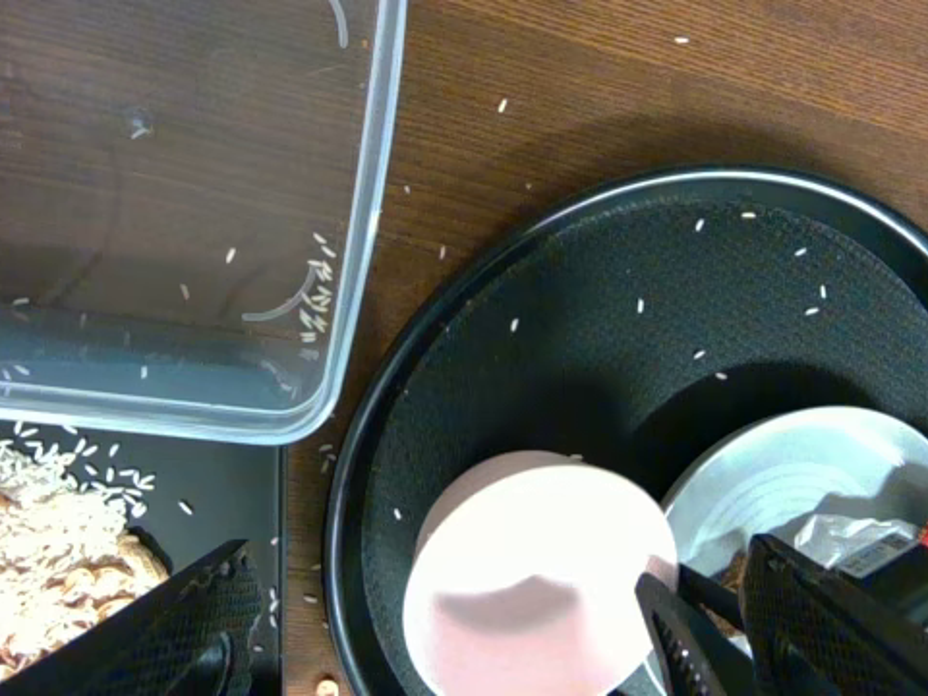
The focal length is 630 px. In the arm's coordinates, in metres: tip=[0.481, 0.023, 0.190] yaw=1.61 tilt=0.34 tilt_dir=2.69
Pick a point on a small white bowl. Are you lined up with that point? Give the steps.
Small white bowl: pixel (546, 532)
Going straight down, the gripper lands at: (432, 358)
Error right in the picture ≈ 0.047 m
Error up in the picture ≈ -0.074 m
Picture right, in the arm's axes = (cos(yaw), sin(yaw)) = (cos(1.61), sin(1.61)) = (-0.039, 0.999)
Picture up, in the arm's axes = (-sin(yaw), cos(yaw)) = (-0.999, -0.039)
Move = error right × picture right + error up × picture up = 0.047 × (-0.039, 0.999) + (-0.074) × (-0.999, -0.039) = (0.072, 0.050) m
Goal = tip + move = (0.481, 0.023) + (0.072, 0.050) = (0.553, 0.073) m
Distance to move = √(0.072² + 0.050²) = 0.088 m
Lined up (within 0.02 m)? 0.088 ≥ 0.02, so no
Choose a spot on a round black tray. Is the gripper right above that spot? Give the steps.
Round black tray: pixel (627, 335)
Going straight down, the gripper lands at: (432, 358)
Error right in the picture ≈ 0.091 m
Error up in the picture ≈ 0.009 m
Picture right, in the arm's axes = (cos(yaw), sin(yaw)) = (cos(1.61), sin(1.61)) = (-0.039, 0.999)
Picture up, in the arm's axes = (-sin(yaw), cos(yaw)) = (-0.999, -0.039)
Move = error right × picture right + error up × picture up = 0.091 × (-0.039, 0.999) + 0.009 × (-0.999, -0.039) = (-0.013, 0.091) m
Goal = tip + move = (0.481, 0.023) + (-0.013, 0.091) = (0.468, 0.114) m
Distance to move = √((-0.013)² + 0.091²) = 0.092 m
Lined up (within 0.02 m)? 0.092 ≥ 0.02, so no
